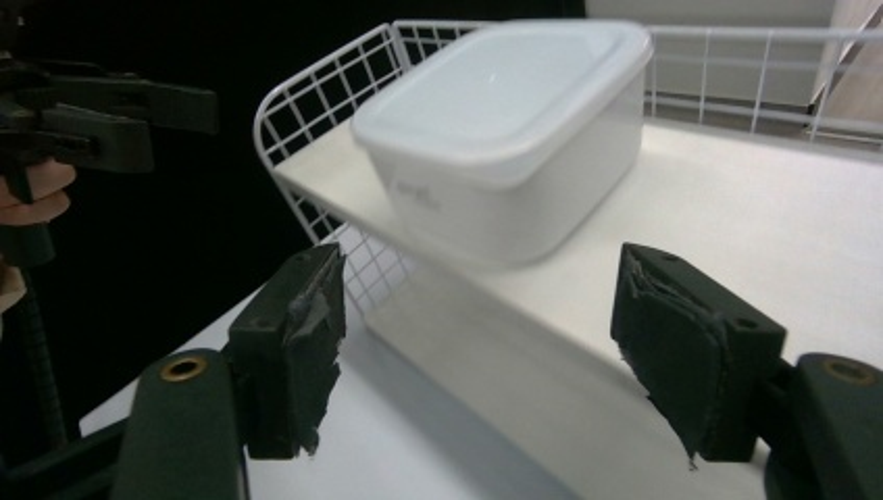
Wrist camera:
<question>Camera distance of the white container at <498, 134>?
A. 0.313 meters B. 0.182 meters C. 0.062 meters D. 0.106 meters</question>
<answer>B</answer>
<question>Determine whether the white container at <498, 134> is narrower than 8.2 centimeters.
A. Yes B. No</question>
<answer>B</answer>
